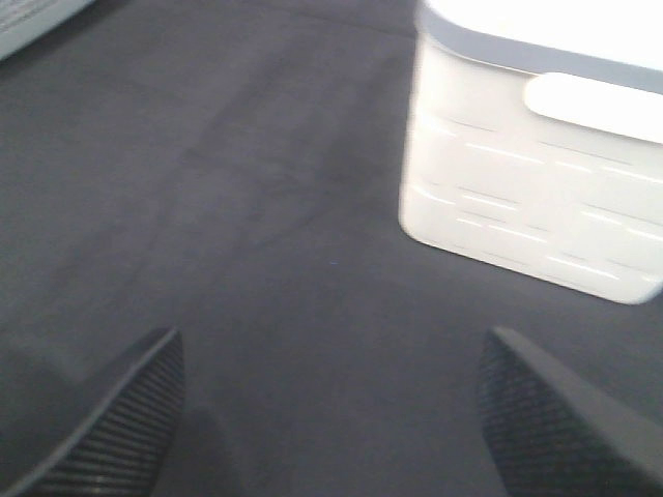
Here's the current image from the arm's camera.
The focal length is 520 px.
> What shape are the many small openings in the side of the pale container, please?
Long, narrow slits
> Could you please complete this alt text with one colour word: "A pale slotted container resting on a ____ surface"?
Black
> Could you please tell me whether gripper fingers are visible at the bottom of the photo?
Yes, two gripper fingers are visible at the bottom.
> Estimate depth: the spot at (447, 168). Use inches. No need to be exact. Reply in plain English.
I'd estimate 14 in.
